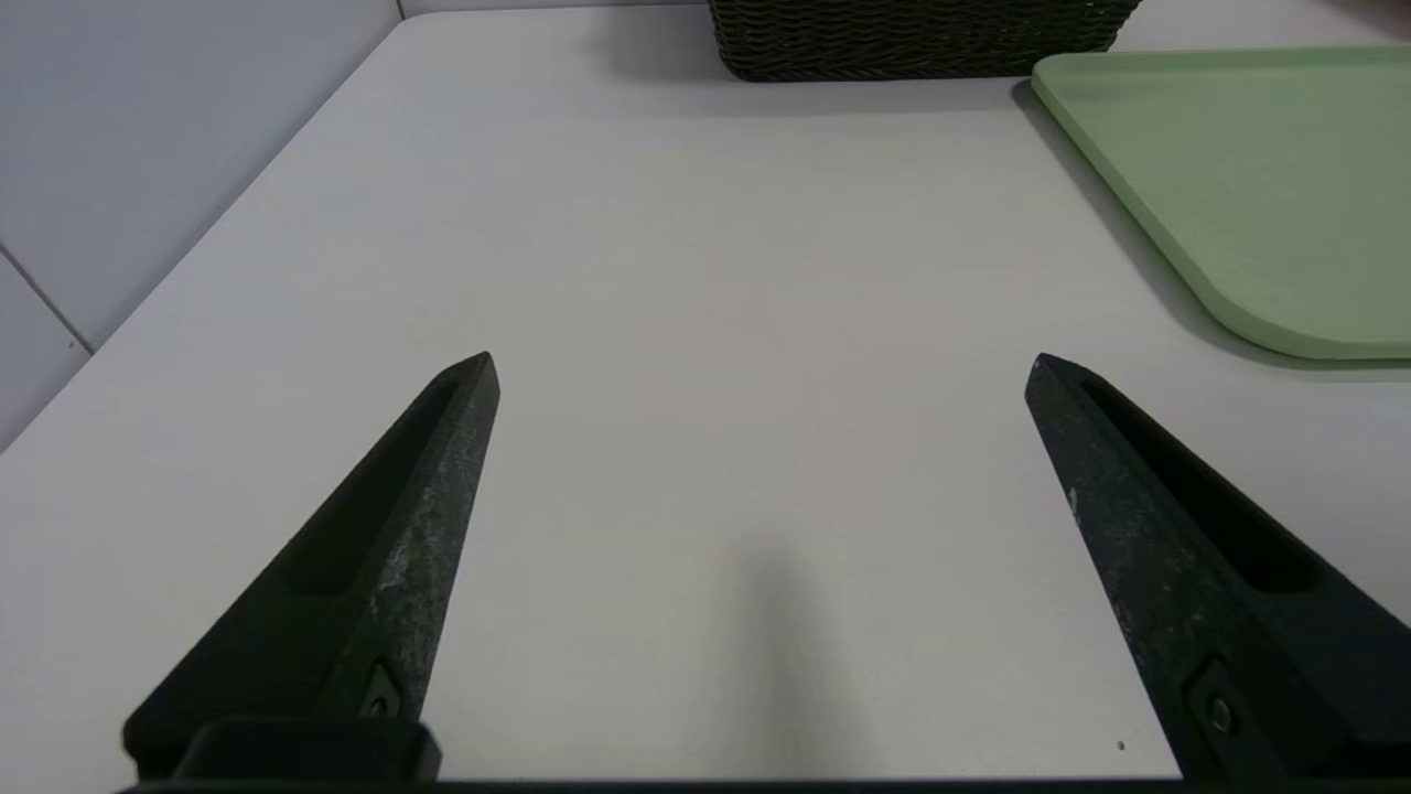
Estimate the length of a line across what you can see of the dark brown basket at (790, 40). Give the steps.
Real span ≈ 23.1 cm
Opposite edges: (717, 40), (1112, 40)
Apparent span = 1112 - 717 = 395 px
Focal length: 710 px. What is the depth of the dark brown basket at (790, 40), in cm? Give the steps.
Depth = focal length * real span / apparent span = 710 * 23.1 / 395 = 41.5 cm
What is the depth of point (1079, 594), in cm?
19.5
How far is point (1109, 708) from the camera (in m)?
0.17
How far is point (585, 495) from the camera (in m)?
0.23
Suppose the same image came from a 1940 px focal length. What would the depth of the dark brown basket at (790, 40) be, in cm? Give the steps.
Depth = focal length * real span / apparent span = 1940 * 23.1 / 395 = 113.5 cm
